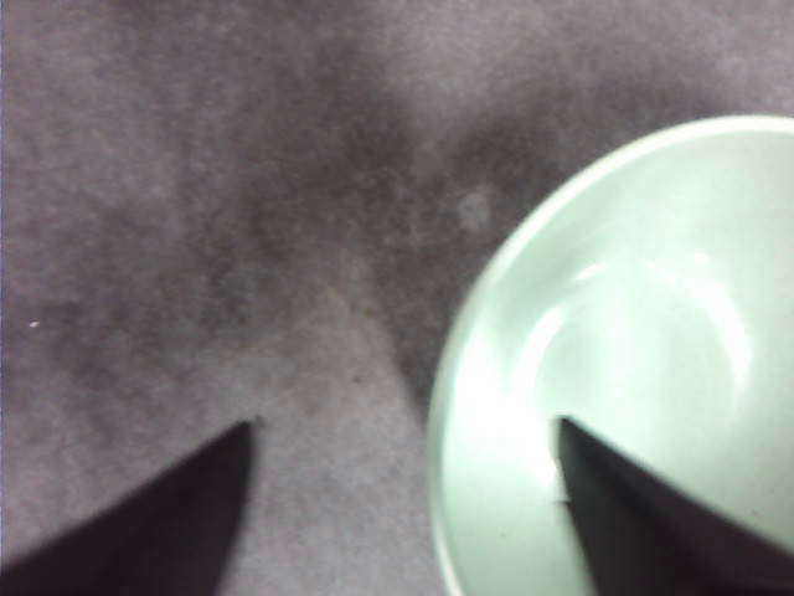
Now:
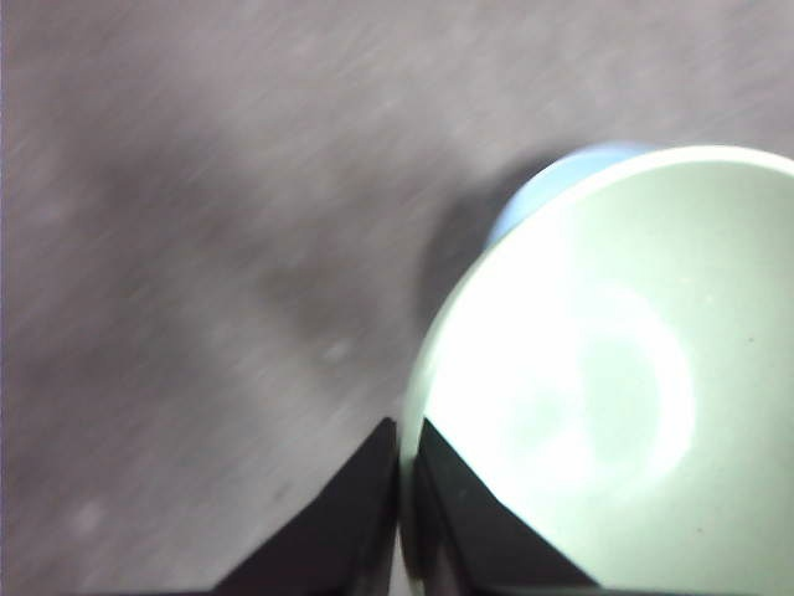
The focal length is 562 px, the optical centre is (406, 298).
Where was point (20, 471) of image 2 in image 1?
[399, 111]
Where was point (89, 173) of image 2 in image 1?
out of view
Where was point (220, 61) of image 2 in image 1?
out of view
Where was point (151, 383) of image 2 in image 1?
[588, 27]
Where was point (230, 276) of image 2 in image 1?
out of view
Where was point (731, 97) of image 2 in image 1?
out of view
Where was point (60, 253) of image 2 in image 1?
out of view
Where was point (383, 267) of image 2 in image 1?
out of view
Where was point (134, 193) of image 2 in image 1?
out of view
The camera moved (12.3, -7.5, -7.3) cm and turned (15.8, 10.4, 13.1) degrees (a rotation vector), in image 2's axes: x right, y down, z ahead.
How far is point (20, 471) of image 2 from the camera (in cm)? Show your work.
Match in image 1: (399, 111)
Lens distortion: small
Without the rotation = (399, 111) rotated by (-15.8, -10.4, -13.1) degrees = (275, 287)
Disparity in x = 275 − 20 = 255 px
Pixels from centre = 275 − 406 = -131 px
Depth = (focal length × move right − pixels from centre × move ahead) ÷ disparity = (562 × 12.3 − (-131) × (-7.3)) ÷ 255 = (6912.6 − 956.3) ÷ 255 = 5956.3 ÷ 255 = 23.4 cm
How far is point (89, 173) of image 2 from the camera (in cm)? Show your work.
Match in image 1: out of view, so can't triangulate
Estimated depth ≈ 27.4 cm
